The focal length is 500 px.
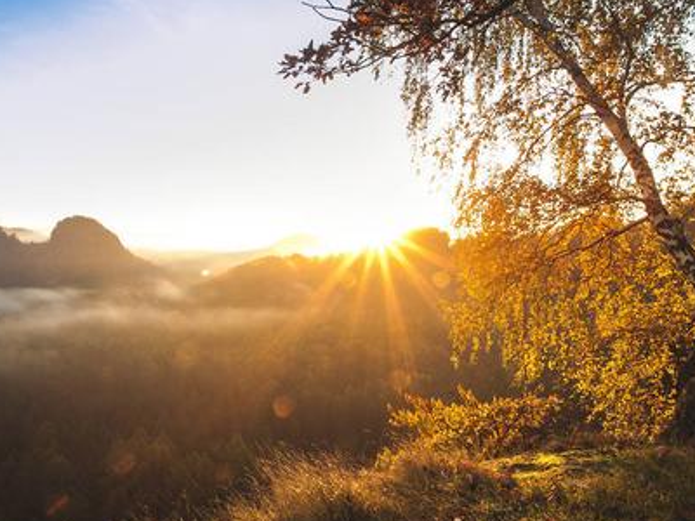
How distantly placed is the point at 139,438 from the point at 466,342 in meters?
73.1

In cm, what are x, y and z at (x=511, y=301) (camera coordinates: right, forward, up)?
(236, 757, -59)

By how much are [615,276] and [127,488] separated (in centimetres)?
6396

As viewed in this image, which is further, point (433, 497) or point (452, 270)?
point (452, 270)

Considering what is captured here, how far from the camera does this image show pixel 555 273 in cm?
741

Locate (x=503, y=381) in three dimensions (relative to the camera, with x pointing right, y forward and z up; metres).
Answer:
(24.42, 83.15, -19.31)

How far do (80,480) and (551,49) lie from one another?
71.6 m

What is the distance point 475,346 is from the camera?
24.2ft

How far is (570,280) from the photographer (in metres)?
7.56

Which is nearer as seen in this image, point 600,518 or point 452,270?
point 600,518

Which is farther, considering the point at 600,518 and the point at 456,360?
the point at 456,360

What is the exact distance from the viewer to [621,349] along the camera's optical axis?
7.59m

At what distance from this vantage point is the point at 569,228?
7137 mm

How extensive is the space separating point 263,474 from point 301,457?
0.86 m

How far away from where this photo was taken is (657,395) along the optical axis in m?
7.82

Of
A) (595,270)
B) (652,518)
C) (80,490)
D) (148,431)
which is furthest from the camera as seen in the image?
(148,431)

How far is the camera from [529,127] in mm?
6787

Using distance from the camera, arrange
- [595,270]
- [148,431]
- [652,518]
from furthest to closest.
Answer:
[148,431] > [595,270] > [652,518]

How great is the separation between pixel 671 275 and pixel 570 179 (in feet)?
6.96

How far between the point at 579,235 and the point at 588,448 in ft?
10.8

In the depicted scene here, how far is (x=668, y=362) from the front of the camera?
7.64 metres

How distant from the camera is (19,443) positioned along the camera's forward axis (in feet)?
244

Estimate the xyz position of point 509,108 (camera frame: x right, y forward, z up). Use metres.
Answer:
(2.10, 6.75, 2.01)
